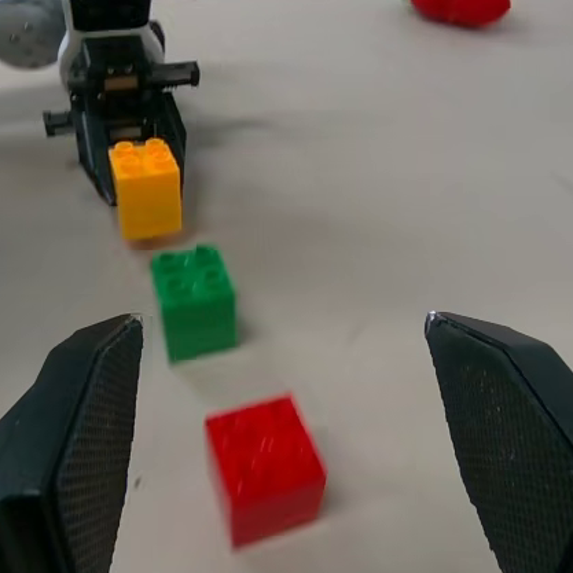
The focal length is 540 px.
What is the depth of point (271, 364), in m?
0.235
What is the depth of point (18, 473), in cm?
6.0
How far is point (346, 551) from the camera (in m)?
0.176
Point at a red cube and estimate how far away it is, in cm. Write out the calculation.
Position in the image: (264, 465)
Edges: (249, 405), (285, 531)
Size in the image = sqrt((285 - 249)^2 + (531 - 405)^2) = 131 px
Real size ≈ 4.4 cm
Depth = focal length * real size / size in the image = 540 * 4.4 / 131 = 18.1 cm
